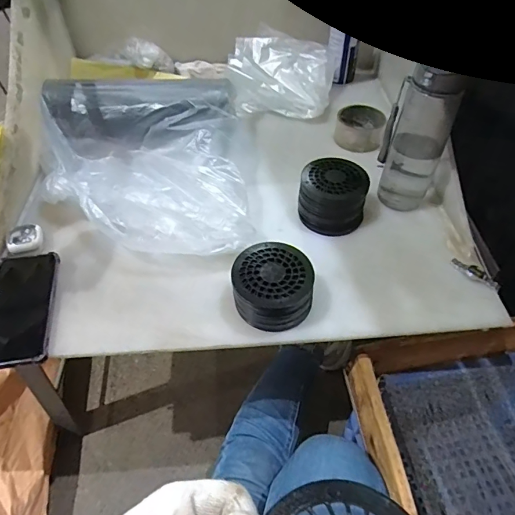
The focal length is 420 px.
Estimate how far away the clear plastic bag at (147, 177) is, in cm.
63.0
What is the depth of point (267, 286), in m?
0.49
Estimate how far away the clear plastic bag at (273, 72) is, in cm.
84.2
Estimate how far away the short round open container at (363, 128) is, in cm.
76.7
